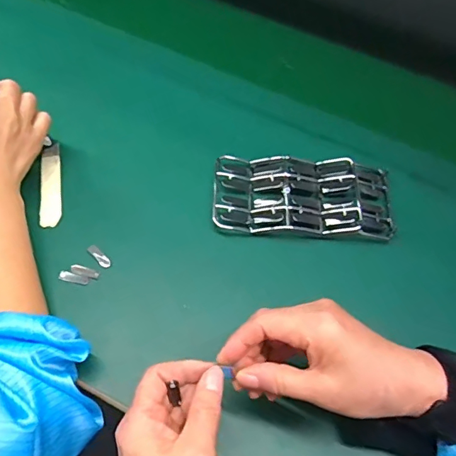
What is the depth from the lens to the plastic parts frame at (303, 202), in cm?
47.8
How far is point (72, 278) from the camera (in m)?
0.429
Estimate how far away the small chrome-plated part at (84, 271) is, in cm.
43.5
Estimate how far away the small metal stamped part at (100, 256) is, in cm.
44.5
